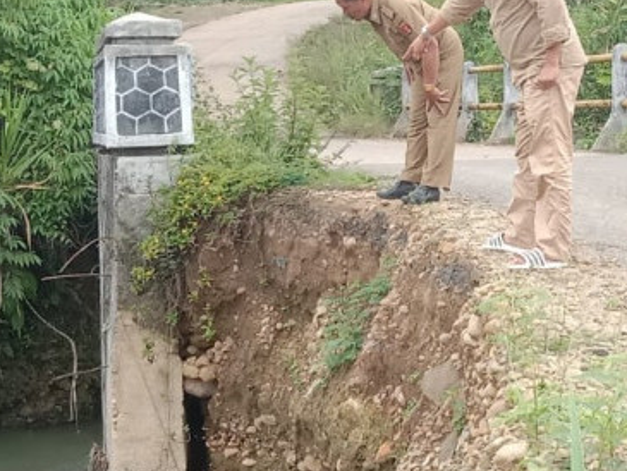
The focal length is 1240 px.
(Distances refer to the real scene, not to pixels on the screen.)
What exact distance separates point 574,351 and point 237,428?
372 centimetres

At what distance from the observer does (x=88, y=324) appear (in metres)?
13.4

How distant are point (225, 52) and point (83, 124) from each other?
9071 millimetres

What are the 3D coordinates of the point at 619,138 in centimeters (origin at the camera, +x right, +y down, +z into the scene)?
(304, -96, 1211)

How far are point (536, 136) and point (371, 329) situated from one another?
134 centimetres

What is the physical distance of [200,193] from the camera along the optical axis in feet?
26.8

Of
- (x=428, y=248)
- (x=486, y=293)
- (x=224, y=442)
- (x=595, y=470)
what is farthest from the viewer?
(x=224, y=442)

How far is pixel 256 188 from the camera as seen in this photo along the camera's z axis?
820cm

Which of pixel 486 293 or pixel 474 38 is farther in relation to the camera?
pixel 474 38

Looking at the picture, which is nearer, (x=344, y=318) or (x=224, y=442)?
(x=344, y=318)

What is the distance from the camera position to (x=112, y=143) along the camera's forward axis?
8.19 metres

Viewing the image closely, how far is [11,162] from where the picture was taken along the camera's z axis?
11.4m

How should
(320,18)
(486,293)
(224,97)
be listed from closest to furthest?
(486,293) < (224,97) < (320,18)

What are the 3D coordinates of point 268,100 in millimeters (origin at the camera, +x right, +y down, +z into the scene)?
(-316, -954, 8753)

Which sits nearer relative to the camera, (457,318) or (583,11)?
(457,318)

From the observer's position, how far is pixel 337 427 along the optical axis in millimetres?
5960

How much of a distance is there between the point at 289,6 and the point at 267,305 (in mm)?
18264

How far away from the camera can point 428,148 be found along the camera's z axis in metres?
6.88

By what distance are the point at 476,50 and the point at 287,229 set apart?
11.7 metres

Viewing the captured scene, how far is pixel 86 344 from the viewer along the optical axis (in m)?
13.5

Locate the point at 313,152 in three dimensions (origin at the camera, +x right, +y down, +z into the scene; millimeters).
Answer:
(0, -626, 9302)

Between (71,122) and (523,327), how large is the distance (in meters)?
7.75

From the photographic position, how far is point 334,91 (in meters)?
18.3
